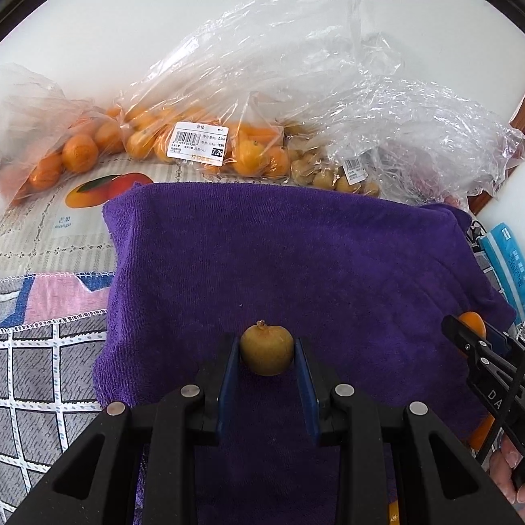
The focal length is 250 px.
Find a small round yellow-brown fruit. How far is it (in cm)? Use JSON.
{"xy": [265, 351], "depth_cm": 11.0}
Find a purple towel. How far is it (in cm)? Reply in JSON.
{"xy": [290, 259], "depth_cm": 17.5}
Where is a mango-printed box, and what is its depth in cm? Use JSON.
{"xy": [80, 209], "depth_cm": 15.5}
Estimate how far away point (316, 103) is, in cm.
20.9
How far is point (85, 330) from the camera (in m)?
0.113
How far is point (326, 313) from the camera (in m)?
0.160
